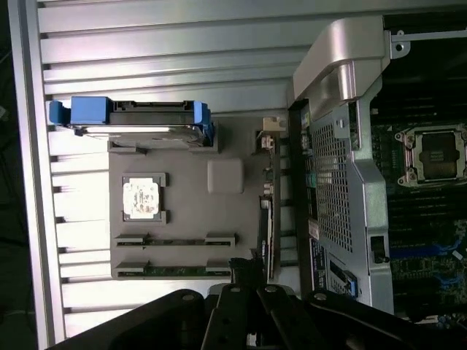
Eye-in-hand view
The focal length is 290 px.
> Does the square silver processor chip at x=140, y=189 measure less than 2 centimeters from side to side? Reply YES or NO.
NO
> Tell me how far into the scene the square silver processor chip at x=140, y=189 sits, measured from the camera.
35.0 centimeters
